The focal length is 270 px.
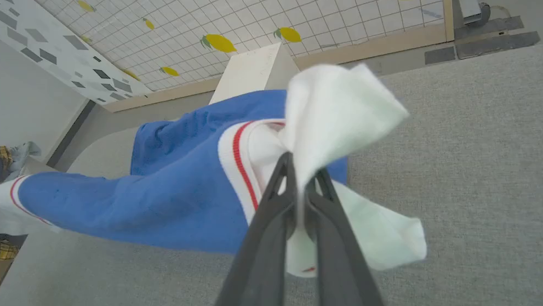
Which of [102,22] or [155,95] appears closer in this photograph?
[102,22]

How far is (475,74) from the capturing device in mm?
234

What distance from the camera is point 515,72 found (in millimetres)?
215

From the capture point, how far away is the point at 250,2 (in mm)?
737

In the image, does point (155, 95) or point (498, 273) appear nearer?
point (498, 273)

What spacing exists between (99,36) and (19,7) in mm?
309

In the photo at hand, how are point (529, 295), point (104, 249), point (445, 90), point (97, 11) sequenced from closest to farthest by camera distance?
1. point (529, 295)
2. point (445, 90)
3. point (104, 249)
4. point (97, 11)

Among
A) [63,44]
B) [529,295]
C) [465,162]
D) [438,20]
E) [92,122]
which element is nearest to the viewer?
[529,295]

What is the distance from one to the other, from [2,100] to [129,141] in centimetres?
168.6

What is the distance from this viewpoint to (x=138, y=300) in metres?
0.299

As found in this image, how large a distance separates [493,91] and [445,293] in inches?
6.77

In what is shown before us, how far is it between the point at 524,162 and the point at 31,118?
7.400ft

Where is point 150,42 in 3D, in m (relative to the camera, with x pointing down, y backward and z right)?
(-0.411, -1.004, -0.448)

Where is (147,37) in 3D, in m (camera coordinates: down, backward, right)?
(-0.420, -0.981, -0.448)

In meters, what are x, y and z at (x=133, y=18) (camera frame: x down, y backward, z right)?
(-0.457, -0.912, -0.466)

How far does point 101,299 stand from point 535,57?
0.516 m

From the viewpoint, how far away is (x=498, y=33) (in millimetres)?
595

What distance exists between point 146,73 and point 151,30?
0.294 m

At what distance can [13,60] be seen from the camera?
160.3 centimetres

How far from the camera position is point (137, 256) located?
334 mm

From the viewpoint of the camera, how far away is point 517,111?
0.645 ft

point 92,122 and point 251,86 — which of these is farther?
point 92,122

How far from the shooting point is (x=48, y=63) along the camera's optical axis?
132.1 centimetres
